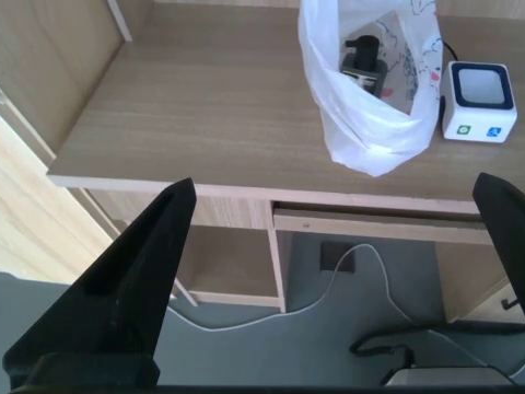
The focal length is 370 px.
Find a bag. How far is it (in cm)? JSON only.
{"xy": [378, 130], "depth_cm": 39.4}
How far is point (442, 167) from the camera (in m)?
0.499
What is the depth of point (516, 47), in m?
0.661
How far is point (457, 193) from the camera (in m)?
0.475
